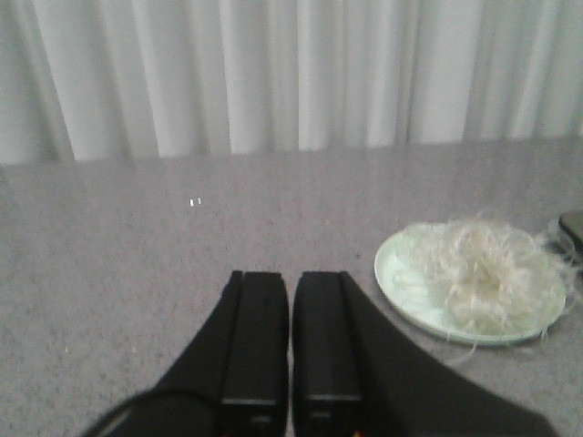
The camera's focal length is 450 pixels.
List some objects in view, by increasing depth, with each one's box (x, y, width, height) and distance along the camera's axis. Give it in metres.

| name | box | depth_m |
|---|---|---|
| black object | [82, 389, 137, 48] | 0.065 |
| black object | [107, 271, 182, 166] | 0.074 |
| black object | [292, 272, 71, 165] | 0.075 |
| light green plate | [374, 232, 169, 114] | 0.471 |

